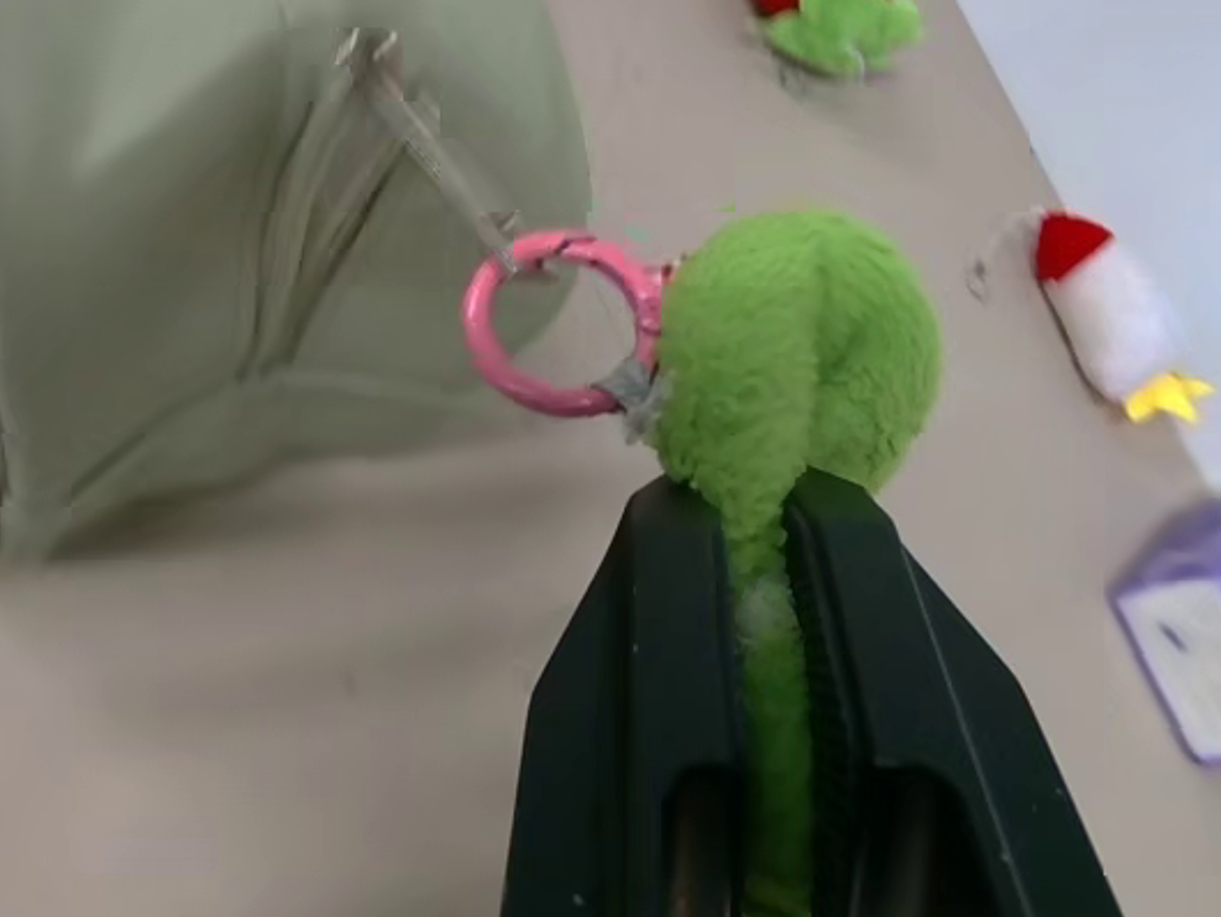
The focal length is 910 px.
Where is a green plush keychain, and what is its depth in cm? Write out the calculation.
Location: (798, 344)
Opposite edges: (748, 866), (814, 211)
Size in pixels = √((814 - 748)² + (866 - 211)²) = 658 px
Real size ≈ 6.0 cm
Distance = focal length × real size / size in pixels = 910 × 6.0 / 658 = 8.3 cm
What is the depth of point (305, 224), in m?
0.133
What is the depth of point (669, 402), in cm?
8.7
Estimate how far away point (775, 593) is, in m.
0.080
